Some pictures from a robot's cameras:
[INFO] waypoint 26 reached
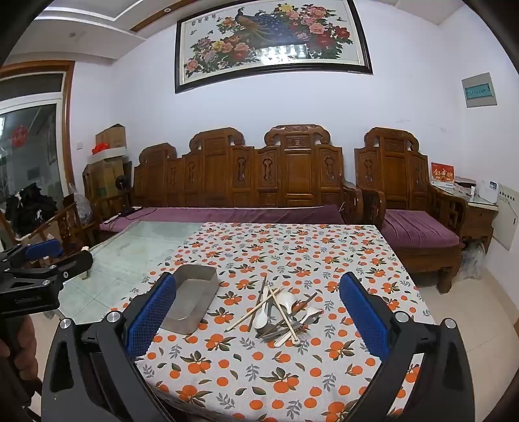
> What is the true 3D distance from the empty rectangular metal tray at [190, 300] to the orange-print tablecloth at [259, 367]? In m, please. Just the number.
0.27
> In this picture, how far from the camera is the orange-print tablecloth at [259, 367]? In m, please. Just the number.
0.30
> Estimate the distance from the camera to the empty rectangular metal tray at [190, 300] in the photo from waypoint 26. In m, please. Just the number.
0.48
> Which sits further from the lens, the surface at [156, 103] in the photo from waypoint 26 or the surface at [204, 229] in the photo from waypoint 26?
surface at [156, 103] in the photo from waypoint 26
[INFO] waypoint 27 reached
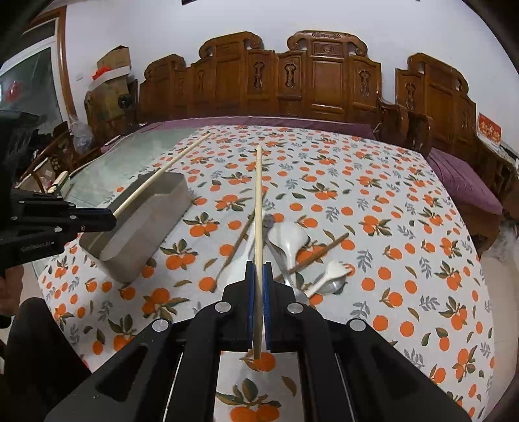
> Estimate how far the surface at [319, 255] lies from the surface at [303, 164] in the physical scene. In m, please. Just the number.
0.26
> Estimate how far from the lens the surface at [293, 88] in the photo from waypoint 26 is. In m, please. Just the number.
1.36
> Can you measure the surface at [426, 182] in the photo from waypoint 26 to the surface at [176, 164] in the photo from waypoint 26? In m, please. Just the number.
2.27
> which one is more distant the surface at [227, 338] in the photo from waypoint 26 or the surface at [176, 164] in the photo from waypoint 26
surface at [176, 164] in the photo from waypoint 26
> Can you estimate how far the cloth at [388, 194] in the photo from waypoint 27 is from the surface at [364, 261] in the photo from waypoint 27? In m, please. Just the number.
0.19
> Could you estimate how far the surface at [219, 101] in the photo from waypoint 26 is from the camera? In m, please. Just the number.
1.53
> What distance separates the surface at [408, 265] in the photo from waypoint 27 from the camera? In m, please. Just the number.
0.22
